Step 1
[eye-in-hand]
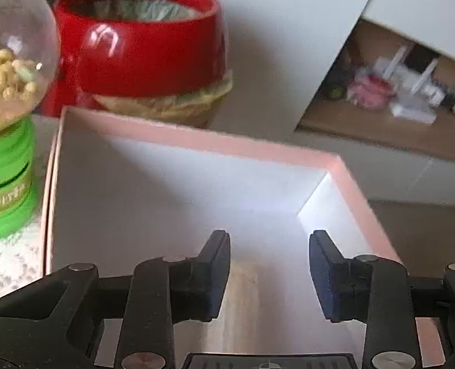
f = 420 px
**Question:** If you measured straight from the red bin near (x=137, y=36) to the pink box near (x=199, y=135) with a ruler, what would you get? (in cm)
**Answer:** 23.8 centimeters or so.

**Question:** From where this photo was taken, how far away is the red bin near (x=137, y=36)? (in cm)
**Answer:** I'd say 43.8 centimeters.

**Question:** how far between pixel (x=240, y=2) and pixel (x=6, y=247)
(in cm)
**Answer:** I'd say 68.8 centimeters.

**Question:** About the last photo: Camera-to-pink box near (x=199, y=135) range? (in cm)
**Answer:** Approximately 25.7 centimeters.

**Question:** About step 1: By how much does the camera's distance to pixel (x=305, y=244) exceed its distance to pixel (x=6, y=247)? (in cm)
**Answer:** Close to 9.2 centimeters.

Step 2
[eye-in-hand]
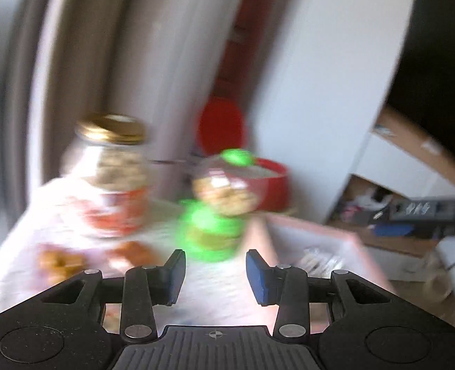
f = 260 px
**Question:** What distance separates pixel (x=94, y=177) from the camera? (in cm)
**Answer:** 27.3 centimeters from the camera.

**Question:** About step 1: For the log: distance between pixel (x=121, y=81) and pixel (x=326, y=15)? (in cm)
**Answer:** My estimate is 54.1 centimeters.

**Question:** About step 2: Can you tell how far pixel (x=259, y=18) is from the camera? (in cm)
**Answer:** I'd say 98.5 centimeters.

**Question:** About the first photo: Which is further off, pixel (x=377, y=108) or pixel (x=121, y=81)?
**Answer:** That's pixel (x=377, y=108).

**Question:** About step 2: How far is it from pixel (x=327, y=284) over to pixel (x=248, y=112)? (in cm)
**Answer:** approx 94.7 centimeters

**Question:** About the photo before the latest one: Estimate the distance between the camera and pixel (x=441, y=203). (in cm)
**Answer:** Roughly 152.6 centimeters.

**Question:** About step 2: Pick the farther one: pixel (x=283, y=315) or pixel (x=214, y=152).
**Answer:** Pixel (x=214, y=152) is deeper.

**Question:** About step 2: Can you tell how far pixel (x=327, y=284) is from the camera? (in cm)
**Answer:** About 8.9 centimeters from the camera.

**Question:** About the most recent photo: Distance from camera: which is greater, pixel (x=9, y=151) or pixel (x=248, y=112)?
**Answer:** Pixel (x=248, y=112) is the more distant one.

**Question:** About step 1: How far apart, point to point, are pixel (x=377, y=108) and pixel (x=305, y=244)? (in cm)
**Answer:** Best guess: 107.2 centimeters.

